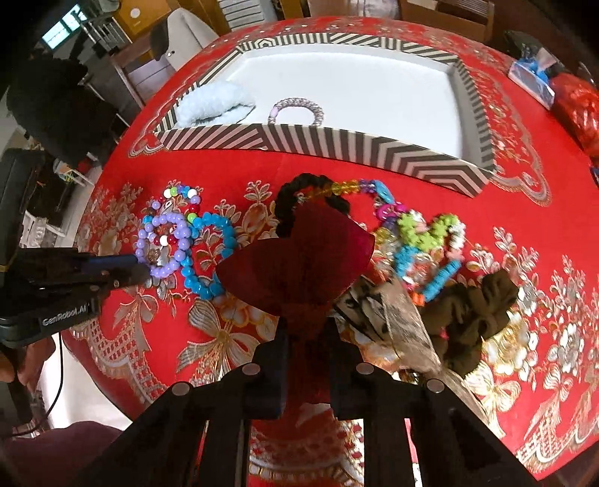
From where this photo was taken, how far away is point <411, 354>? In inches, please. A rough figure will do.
4

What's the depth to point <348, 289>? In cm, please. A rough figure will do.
13

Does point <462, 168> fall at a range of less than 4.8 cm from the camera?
No.

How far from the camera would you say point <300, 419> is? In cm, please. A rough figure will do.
13

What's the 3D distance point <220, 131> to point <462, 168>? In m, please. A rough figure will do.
0.19

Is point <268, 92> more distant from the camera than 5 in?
Yes.

